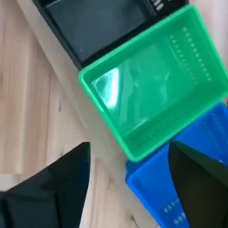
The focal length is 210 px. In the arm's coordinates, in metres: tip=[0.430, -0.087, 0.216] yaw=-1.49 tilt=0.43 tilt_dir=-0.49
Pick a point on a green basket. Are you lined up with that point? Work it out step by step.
Green basket: at (156, 115)
Spot straight below the gripper: (85, 126)
Error right in the picture ≈ 0.110 m
Error up in the picture ≈ 0.017 m
Picture right, in the arm's axes = (cos(yaw), sin(yaw)) = (cos(-1.49), sin(-1.49)) = (0.081, -0.997)
Picture up, in the arm's axes = (-sin(yaw), cos(yaw)) = (0.997, 0.081)
Move = error right × picture right + error up × picture up = 0.110 × (0.081, -0.997) + 0.017 × (0.997, 0.081) = (0.026, -0.108) m
Goal = tip + move = (0.430, -0.087) + (0.026, -0.108) = (0.456, -0.195) m
Distance to move = √(0.026² + (-0.108)²) = 0.111 m
Lined up (within 0.02 m)? 0.111 ≥ 0.02, so no
